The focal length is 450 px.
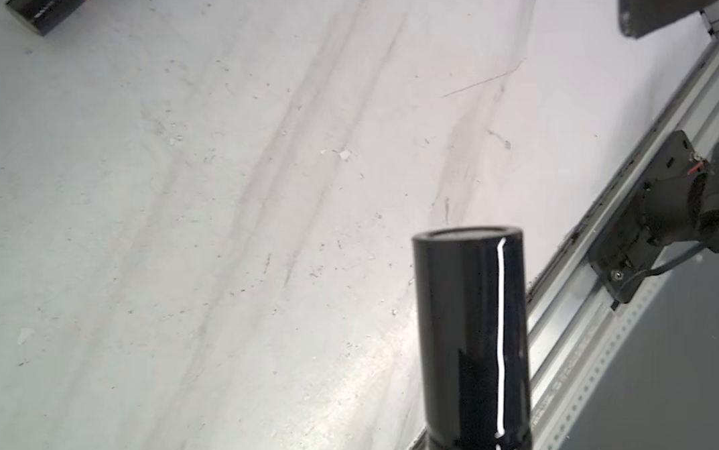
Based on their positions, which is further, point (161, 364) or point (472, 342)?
point (161, 364)

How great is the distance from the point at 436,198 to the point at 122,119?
0.692 feet

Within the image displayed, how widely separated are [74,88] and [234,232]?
11.0 cm

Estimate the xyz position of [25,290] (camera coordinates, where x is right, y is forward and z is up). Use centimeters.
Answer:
(-17.3, 28.2, -3.4)

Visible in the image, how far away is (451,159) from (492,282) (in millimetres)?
309

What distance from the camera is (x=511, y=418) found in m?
0.072

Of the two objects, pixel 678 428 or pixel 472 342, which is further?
pixel 678 428

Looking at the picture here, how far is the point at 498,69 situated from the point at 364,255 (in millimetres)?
197

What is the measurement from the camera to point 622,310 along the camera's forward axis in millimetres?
418

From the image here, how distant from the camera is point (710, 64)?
478 mm

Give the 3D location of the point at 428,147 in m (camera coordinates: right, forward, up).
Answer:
(0.059, 0.363, 0.057)

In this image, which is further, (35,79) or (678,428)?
(678,428)

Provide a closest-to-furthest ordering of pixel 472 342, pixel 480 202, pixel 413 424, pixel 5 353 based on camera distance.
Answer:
pixel 472 342 → pixel 5 353 → pixel 413 424 → pixel 480 202

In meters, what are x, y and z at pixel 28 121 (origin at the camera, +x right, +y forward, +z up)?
(-0.172, 0.288, 0.051)

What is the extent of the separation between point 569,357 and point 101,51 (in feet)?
1.353

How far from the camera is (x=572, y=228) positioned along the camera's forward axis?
409 millimetres

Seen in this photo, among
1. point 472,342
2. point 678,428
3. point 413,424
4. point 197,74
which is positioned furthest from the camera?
point 678,428

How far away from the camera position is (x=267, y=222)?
0.322 meters

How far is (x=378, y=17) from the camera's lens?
355 mm

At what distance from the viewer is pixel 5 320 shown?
279 millimetres

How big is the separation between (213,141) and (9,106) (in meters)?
0.096

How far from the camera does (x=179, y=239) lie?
30.6 cm

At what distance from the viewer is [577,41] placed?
42.1 centimetres
